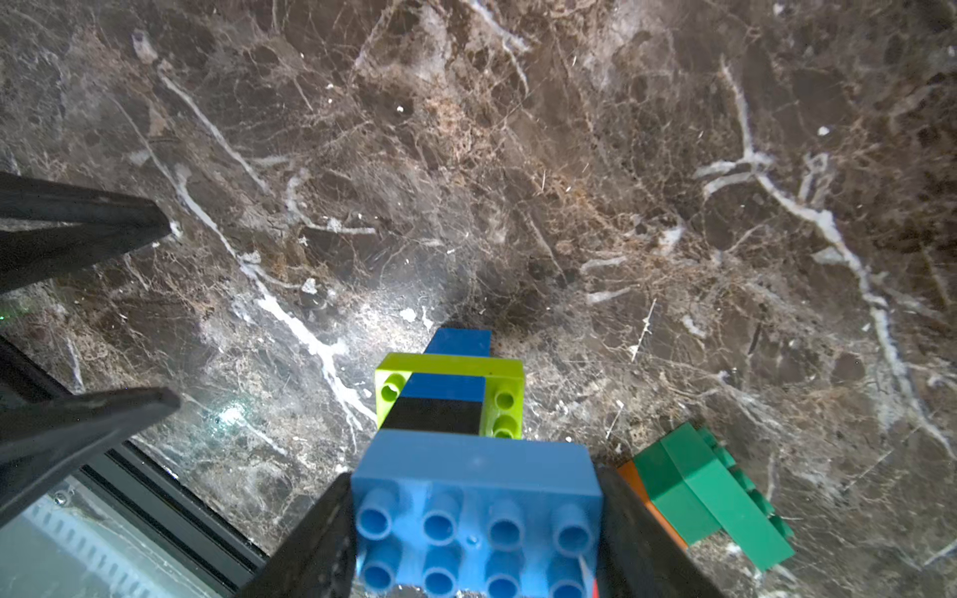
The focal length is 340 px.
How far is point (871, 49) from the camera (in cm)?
14.8
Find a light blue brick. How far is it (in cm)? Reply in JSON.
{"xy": [476, 465], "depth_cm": 9.0}
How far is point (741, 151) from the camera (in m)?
0.162
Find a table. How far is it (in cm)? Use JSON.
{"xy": [518, 155], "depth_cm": 17.5}
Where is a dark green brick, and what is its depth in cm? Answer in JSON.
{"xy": [695, 481], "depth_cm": 16.6}
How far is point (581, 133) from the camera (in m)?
0.169
